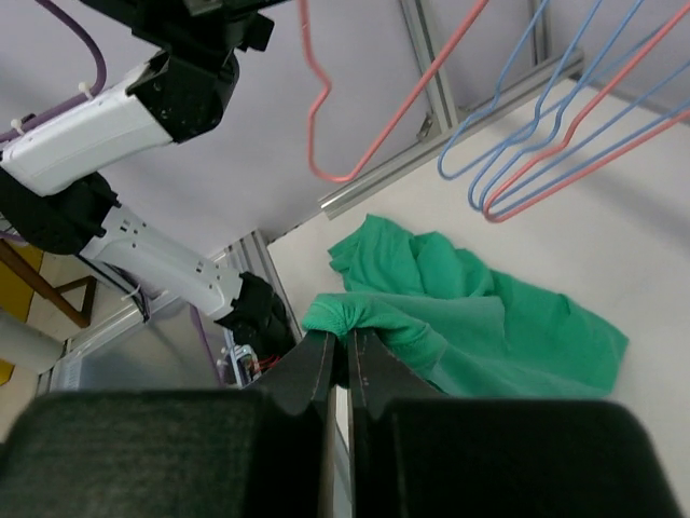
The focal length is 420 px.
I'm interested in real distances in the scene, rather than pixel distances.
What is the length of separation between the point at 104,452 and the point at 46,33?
2.520ft

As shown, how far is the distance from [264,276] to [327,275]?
13.8 centimetres

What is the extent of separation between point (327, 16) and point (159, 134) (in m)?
0.465

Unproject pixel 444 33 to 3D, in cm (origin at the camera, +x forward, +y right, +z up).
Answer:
(78.8, 18.6, 43.5)

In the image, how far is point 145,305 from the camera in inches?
34.47

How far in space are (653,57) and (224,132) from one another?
74.1 centimetres

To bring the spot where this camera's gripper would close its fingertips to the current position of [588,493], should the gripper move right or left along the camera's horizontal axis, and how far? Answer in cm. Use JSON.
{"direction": "right", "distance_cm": 1.9}

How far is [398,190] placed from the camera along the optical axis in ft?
2.738

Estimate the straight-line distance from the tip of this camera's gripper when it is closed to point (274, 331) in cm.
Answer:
52.7

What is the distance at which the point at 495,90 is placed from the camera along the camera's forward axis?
0.855m

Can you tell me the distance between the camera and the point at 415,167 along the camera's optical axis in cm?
85.3

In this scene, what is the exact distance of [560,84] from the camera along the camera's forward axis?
2.769 feet

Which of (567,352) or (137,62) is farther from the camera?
(137,62)

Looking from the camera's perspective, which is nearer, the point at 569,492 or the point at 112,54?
the point at 569,492

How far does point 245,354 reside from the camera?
72.1 cm

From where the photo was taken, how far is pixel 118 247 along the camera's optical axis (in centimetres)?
49.7

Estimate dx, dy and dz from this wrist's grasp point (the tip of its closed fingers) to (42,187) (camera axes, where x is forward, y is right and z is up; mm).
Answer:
(260, -297, 94)

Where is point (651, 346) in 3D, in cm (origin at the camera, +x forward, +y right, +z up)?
(49.1, 36.0, -9.7)

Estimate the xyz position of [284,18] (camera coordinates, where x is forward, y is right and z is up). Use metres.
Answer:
(0.677, -0.101, 0.398)

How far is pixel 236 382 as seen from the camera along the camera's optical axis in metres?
0.696

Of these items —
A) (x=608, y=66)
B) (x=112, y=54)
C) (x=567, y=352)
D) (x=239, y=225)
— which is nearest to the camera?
(x=567, y=352)

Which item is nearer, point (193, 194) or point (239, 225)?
point (193, 194)

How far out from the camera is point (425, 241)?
705 millimetres

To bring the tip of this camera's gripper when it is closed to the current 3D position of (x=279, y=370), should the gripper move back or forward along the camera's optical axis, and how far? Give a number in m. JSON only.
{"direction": "back", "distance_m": 0.062}

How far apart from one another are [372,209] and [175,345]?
0.462 meters

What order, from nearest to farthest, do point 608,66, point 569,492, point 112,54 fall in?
point 569,492, point 112,54, point 608,66

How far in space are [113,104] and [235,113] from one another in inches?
16.58
